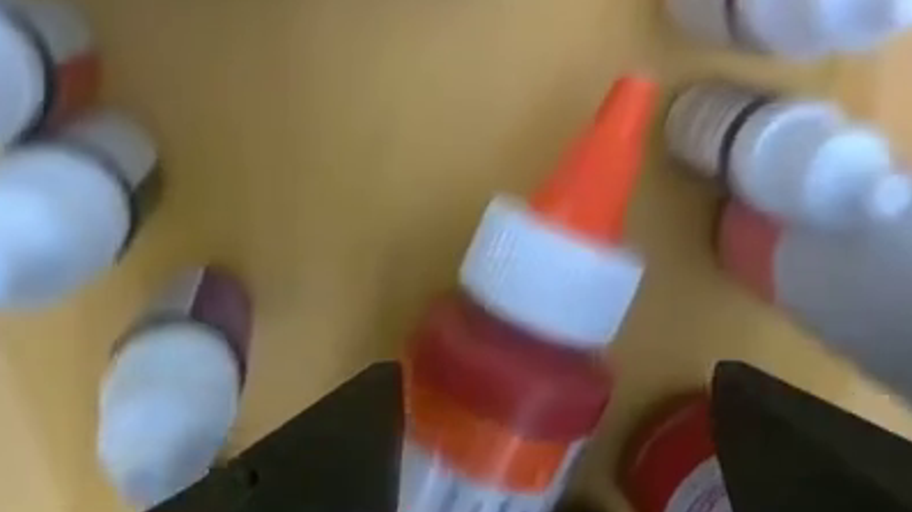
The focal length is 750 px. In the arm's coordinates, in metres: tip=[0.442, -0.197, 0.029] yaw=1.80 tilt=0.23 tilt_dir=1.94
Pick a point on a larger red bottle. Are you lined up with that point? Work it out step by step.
Larger red bottle: at (508, 379)
Spot straight below the gripper: (556, 384)
Gap right in the image ≈ -0.007 m
Gap up in the image ≈ 0.002 m
Image right, in the arm's axes = (cos(yaw), sin(yaw)) = (cos(1.80), sin(1.80)) = (-0.227, 0.974)
Image up, in the arm's axes = (-sin(yaw), cos(yaw)) = (-0.974, -0.227)
Move = gap right × image right + gap up × image up = -0.007 × (-0.227, 0.974) + 0.002 × (-0.974, -0.227) = (0.000, -0.007) m
Target = tip + move = (0.442, -0.197) + (0.000, -0.007) = (0.442, -0.204) m
Distance to move = √(0.000² + (-0.007)²) = 0.007 m
Lined up (within 0.02 m)? 0.007 < 0.02, so yes
